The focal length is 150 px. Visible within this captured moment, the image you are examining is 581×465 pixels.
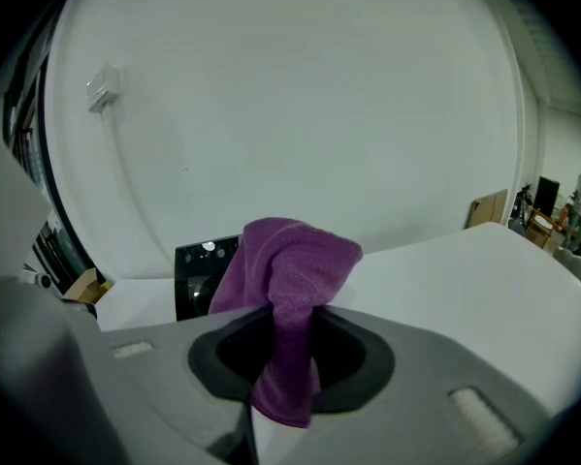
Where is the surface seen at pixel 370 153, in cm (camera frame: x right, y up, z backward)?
(16.5, 16.4, -26.1)

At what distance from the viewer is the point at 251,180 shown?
0.862 ft

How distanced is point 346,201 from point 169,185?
37.9cm

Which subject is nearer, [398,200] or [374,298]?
[374,298]

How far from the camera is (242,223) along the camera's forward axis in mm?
300

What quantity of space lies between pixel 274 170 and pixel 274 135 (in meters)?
0.065

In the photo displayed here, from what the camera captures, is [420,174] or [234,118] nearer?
[234,118]

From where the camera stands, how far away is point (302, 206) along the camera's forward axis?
11.81 inches

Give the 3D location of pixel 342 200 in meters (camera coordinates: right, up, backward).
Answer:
(0.114, 0.071, -0.304)

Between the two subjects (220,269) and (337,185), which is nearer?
(220,269)

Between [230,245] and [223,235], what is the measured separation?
182mm

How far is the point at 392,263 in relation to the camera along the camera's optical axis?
208 mm

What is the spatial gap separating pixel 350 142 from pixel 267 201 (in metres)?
0.203

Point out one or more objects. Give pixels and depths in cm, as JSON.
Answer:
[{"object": "purple cloth", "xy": [291, 258], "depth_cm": 9.9}]

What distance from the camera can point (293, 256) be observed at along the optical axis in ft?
0.326

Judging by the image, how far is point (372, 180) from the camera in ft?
0.951

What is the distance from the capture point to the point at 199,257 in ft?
0.480

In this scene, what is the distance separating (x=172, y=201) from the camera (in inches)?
10.11
